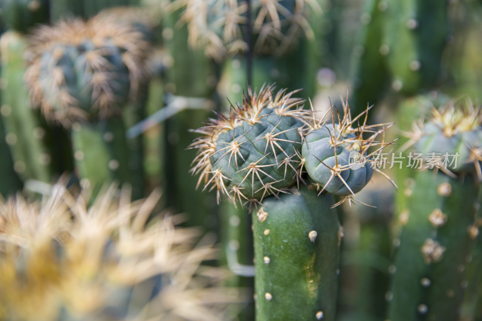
To pick up the spiny crown of cactus @ <85, 68>, how wide is it across?
7.8 cm

Before I do anything, I need to know how wide the cactus offset @ <342, 152> is.
4.0 cm

which is nearer, the cactus offset @ <342, 152> or the spiny crown of cactus @ <85, 68>
the cactus offset

